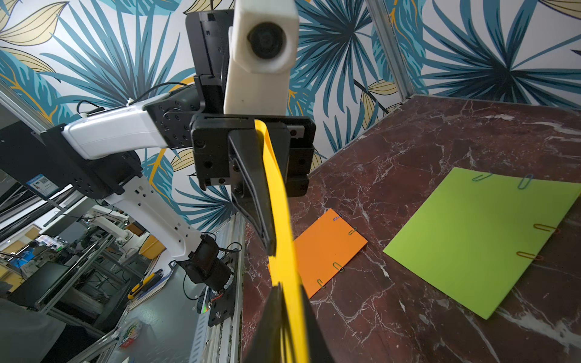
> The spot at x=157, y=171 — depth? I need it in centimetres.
That's 72.8 centimetres.
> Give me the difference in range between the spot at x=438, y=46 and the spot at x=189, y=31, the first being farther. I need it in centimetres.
Estimated 33.2 centimetres.
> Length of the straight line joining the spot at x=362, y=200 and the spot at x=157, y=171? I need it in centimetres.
roughly 68.8 centimetres
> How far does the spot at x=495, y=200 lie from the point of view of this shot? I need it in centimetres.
About 31.3 centimetres from the camera.
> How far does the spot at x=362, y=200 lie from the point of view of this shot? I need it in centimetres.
The depth is 48.0 centimetres.
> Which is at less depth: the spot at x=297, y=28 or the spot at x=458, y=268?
The spot at x=297, y=28, it seems.
